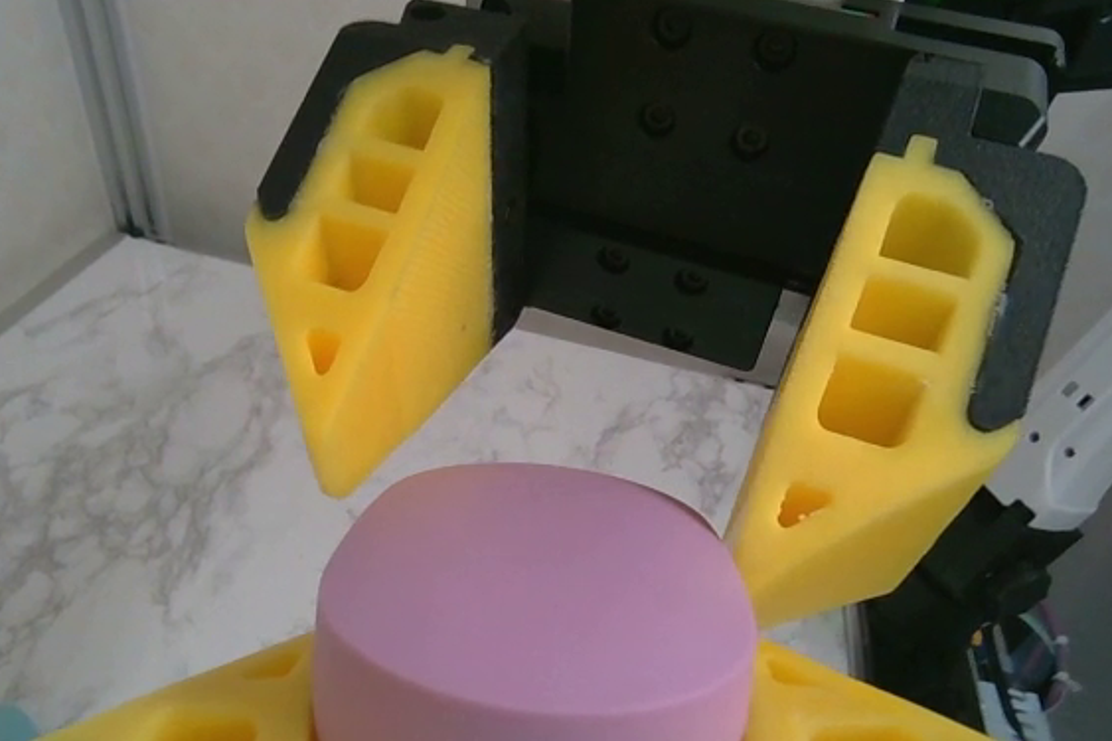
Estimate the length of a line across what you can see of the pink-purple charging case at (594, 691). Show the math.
Real size ≈ 3.5 cm
Opposite edges: (315, 691), (749, 691)
Size in the image = 749 - 315 = 434 px
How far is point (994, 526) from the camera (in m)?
0.425
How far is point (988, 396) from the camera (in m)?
0.086
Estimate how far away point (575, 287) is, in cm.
16.0
